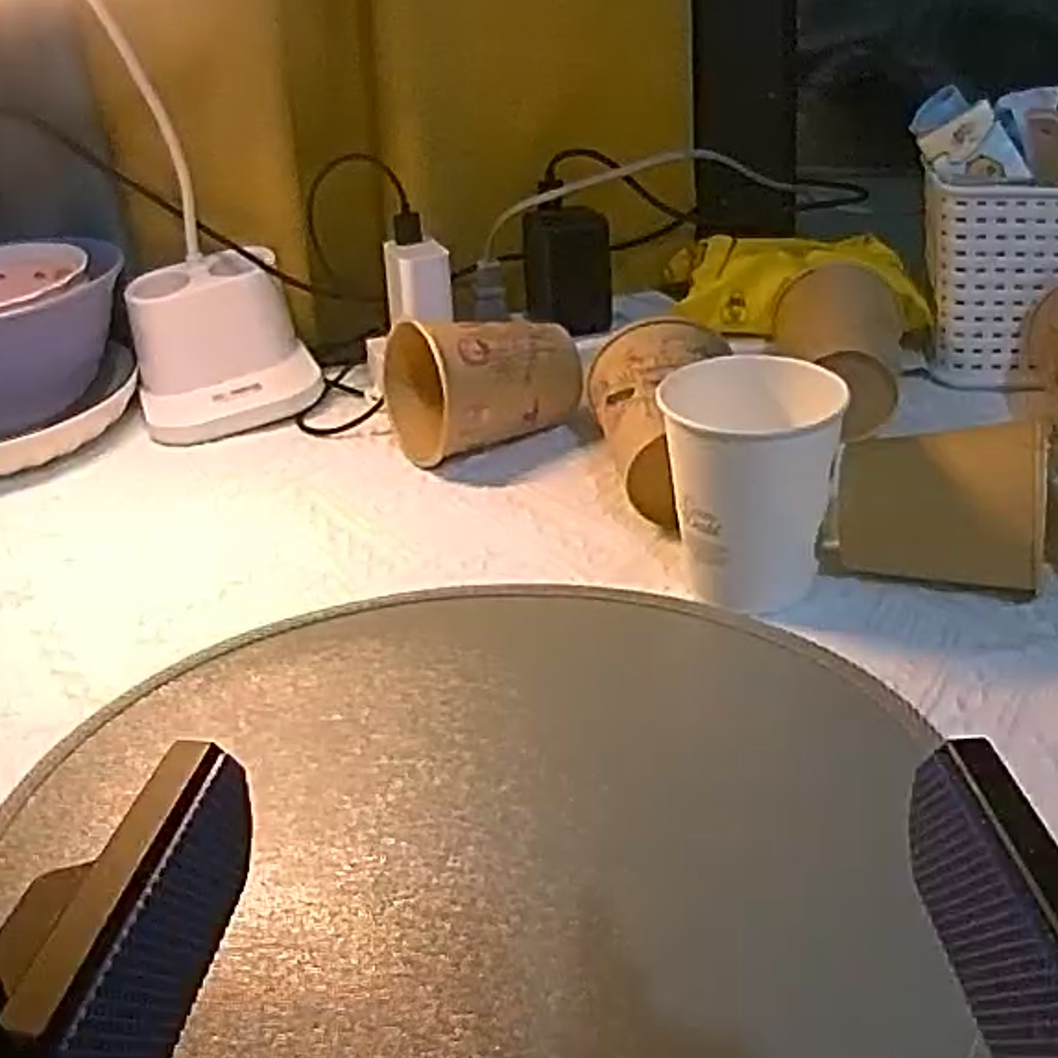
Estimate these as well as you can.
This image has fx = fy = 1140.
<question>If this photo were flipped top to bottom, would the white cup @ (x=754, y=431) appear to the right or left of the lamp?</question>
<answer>Right.</answer>
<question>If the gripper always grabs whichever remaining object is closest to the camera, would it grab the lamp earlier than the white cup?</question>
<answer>No.</answer>
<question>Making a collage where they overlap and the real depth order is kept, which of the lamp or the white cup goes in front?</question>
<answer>The white cup.</answer>
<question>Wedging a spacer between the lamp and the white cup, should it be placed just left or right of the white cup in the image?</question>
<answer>Left.</answer>
